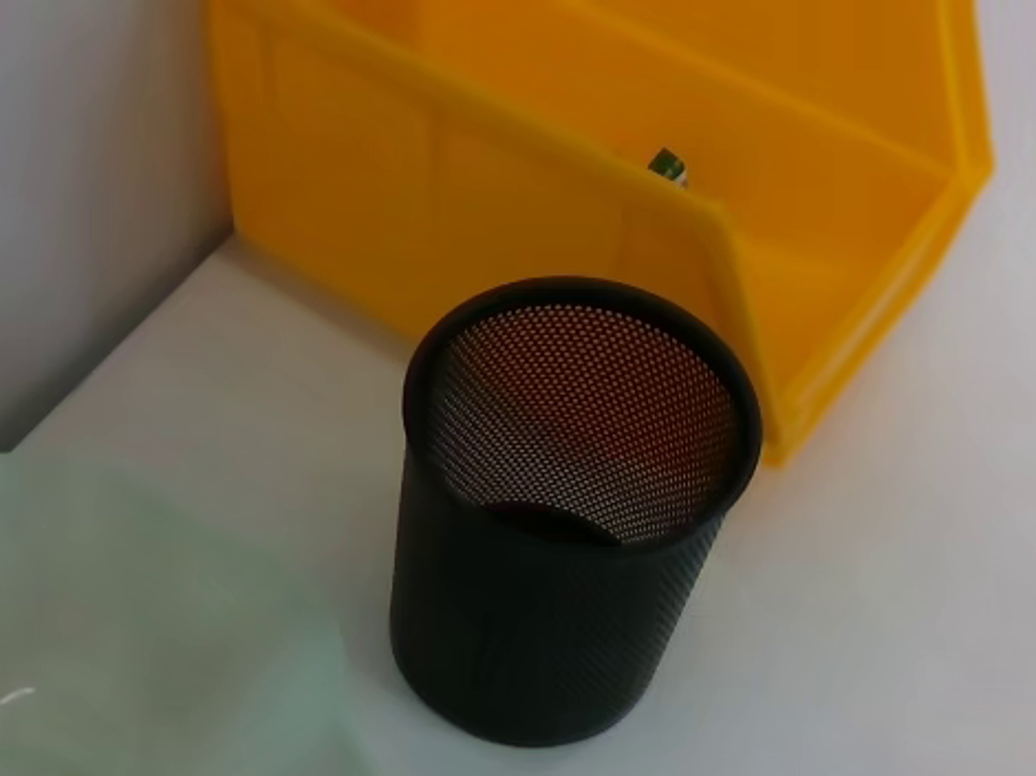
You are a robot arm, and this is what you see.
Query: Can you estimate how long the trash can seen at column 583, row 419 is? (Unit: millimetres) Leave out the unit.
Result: 126
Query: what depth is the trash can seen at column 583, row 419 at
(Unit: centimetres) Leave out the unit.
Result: 36.9
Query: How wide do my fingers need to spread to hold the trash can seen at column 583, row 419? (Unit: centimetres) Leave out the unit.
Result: 7.7
